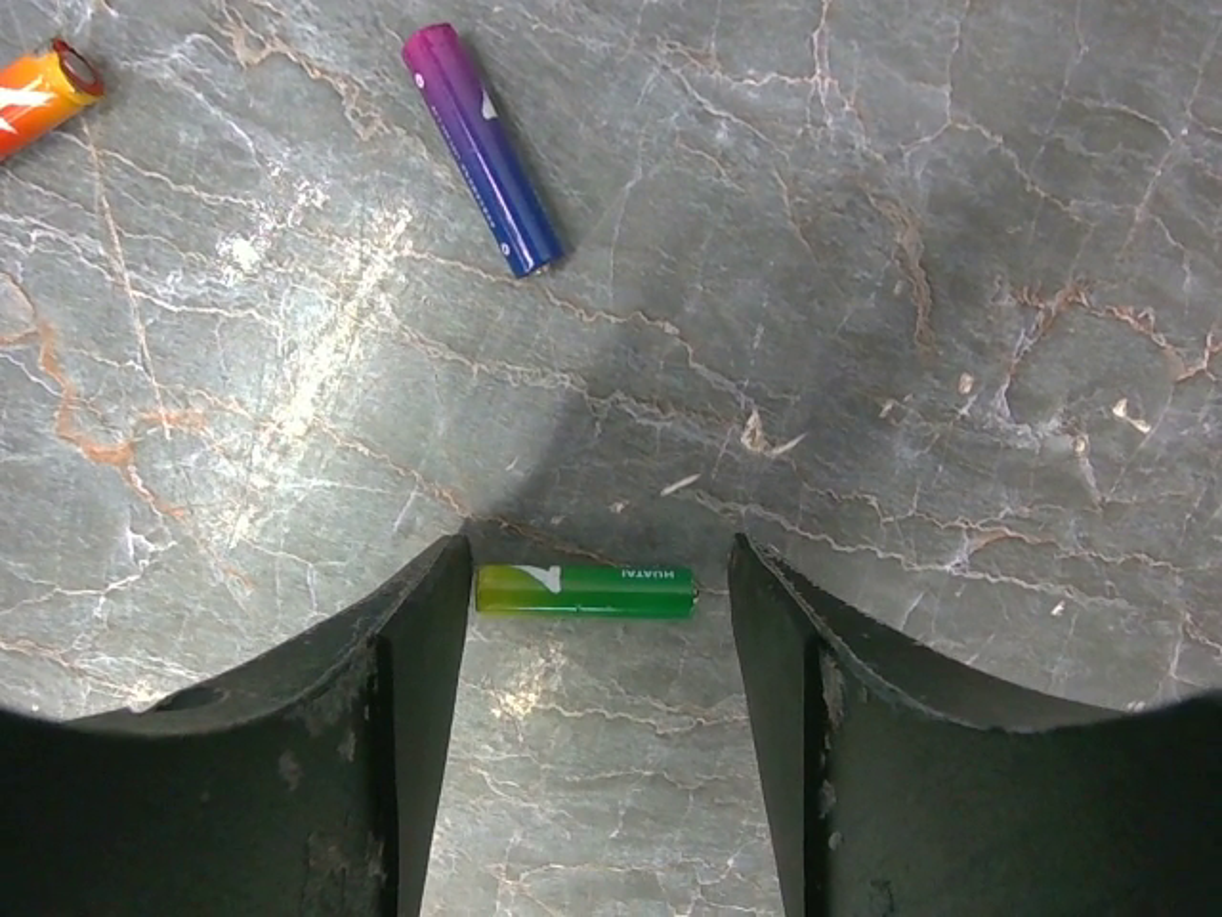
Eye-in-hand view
Say the depth of the green battery at column 506, row 591. Give it in inches. Answer: 5.8
Please give distance of the green battery at column 506, row 591 from the red-orange battery at column 48, row 86. Give it in inches. Answer: 4.7
What depth would a depth sensor at the camera report for the red-orange battery at column 48, row 86 (inches)? Answer: 4.9
